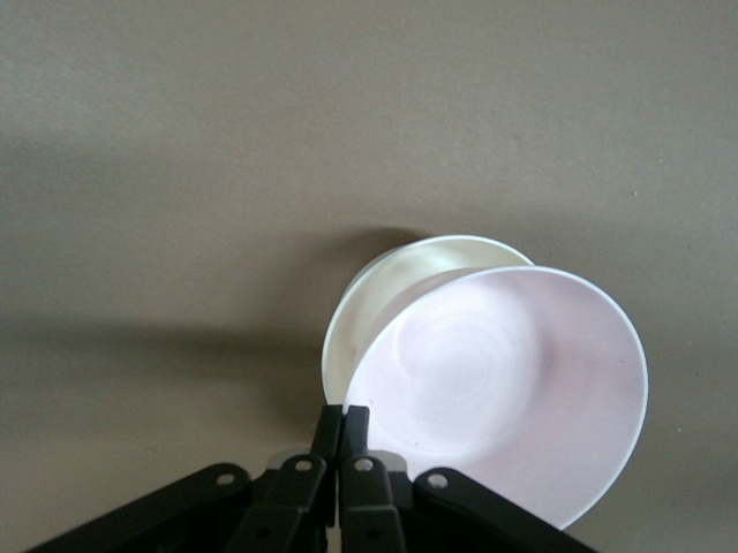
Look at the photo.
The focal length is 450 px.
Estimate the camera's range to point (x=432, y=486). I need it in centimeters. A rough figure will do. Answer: It's 11 cm away.
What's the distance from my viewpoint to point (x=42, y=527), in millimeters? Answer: 234 mm or so.
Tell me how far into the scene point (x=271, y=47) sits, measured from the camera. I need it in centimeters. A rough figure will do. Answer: 20 cm.
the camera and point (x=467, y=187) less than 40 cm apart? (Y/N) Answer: Y
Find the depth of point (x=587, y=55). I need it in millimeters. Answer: It's 229 mm away.
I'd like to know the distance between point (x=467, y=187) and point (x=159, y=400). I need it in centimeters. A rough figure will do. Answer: My estimate is 19 cm.
